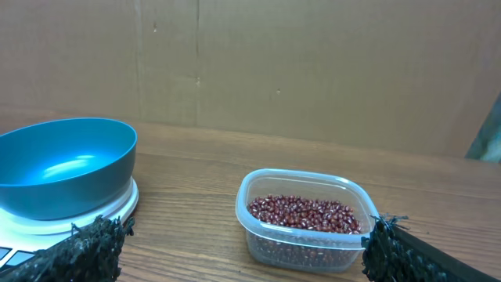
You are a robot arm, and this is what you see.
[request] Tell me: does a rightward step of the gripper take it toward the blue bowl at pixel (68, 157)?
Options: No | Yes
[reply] No
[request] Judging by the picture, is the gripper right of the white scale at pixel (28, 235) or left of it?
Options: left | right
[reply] right
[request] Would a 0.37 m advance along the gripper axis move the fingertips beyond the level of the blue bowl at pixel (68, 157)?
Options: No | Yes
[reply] Yes
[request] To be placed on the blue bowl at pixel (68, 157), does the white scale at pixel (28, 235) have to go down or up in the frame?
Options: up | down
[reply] up
